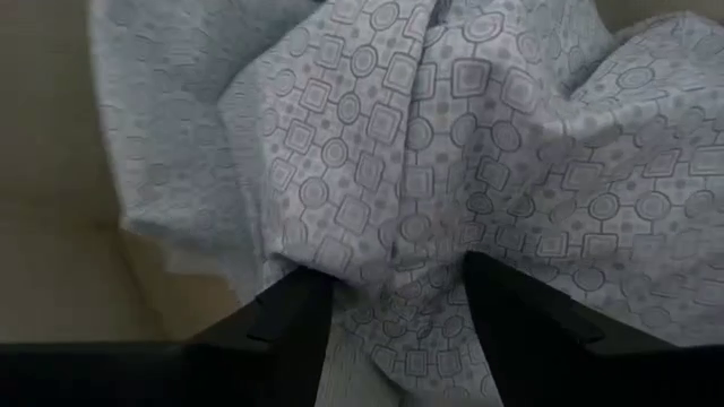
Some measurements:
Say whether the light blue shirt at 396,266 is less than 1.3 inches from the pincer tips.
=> Yes
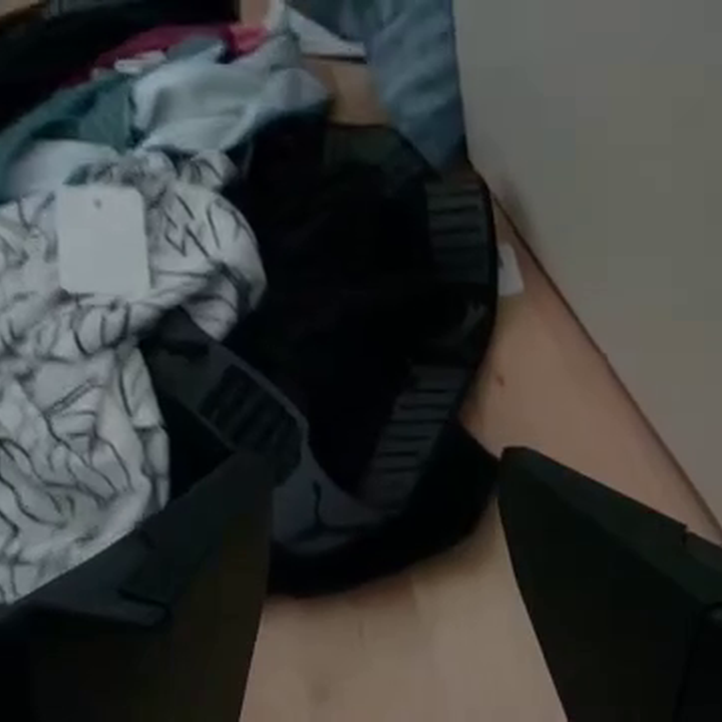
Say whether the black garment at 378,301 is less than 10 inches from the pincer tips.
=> Yes
